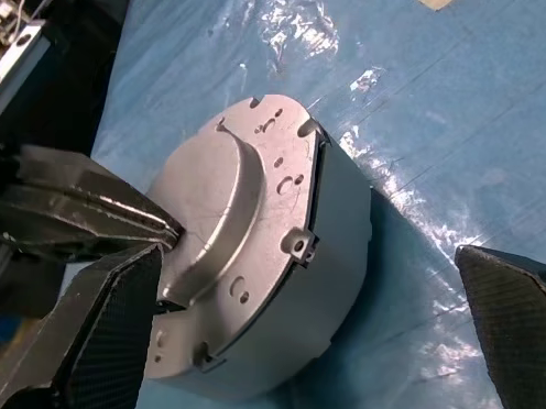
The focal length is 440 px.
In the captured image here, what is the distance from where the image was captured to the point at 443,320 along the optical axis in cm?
11.2

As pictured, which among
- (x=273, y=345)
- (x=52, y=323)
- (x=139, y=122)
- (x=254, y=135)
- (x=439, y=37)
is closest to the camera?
(x=52, y=323)

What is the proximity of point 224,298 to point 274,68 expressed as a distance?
0.532ft

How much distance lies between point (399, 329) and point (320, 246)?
3.5cm

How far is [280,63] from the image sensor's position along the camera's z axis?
0.237m

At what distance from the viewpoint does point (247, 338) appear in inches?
4.04

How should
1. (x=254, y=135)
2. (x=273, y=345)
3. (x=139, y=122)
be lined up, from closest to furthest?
(x=273, y=345), (x=254, y=135), (x=139, y=122)

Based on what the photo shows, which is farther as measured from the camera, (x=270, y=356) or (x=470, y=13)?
(x=470, y=13)

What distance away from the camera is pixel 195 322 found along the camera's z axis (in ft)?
0.369

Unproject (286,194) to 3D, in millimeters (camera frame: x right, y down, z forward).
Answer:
(4, -3, 114)

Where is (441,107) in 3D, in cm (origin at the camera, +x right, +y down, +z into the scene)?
(5.7, -3.3, 14.8)

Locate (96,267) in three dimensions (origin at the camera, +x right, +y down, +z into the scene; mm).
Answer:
(-33, 12, 80)

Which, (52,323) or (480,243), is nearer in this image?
(52,323)

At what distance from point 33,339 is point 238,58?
249 millimetres

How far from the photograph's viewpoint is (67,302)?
0.069 m

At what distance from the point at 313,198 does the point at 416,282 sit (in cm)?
4.0

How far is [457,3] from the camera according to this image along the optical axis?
6.67 inches

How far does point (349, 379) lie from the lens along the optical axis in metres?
0.121

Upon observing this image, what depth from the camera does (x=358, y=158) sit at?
16.2 cm

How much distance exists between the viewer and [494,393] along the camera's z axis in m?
0.097

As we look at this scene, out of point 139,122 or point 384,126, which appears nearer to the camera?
point 384,126
